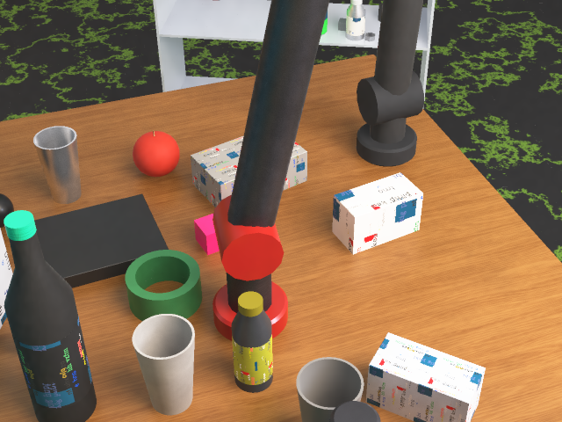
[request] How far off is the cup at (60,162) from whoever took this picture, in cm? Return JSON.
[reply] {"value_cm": 135}
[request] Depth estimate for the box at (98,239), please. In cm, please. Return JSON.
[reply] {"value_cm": 130}
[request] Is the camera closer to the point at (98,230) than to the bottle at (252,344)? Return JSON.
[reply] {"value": false}
